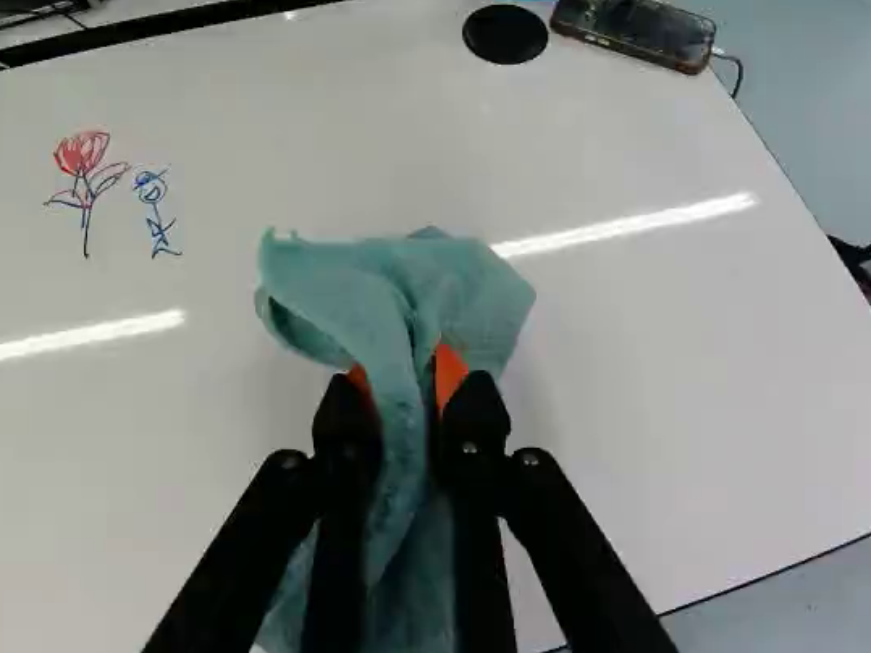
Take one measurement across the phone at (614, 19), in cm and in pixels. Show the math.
Physical size: about 16.1 cm
Edge pixels: (559, 2), (710, 50)
Size in the image = sqrt((710 - 559)^2 + (50 - 2)^2) = 158 px
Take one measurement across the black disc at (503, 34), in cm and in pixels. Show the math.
Physical size: about 8.9 cm
Edge pixels: (462, 34), (547, 34)
Size in the image = 547 - 462 = 85 px
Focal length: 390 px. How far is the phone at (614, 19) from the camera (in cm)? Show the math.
Distance from the camera = focal length * physical size / size in the image = 390 * 16.1 / 158 = 39.7 cm
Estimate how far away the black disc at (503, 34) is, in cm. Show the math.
Distance from the camera = focal length * physical size / size in the image = 390 * 8.9 / 85 = 40.8 cm
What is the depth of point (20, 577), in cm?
24.1
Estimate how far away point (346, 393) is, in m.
0.121
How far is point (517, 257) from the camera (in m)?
0.319
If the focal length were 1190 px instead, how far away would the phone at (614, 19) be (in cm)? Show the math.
Distance from the camera = focal length * physical size / size in the image = 1190 * 16.1 / 158 = 121.3 cm
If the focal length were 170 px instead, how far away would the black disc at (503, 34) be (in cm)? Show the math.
Distance from the camera = focal length * physical size / size in the image = 170 * 8.9 / 85 = 17.8 cm
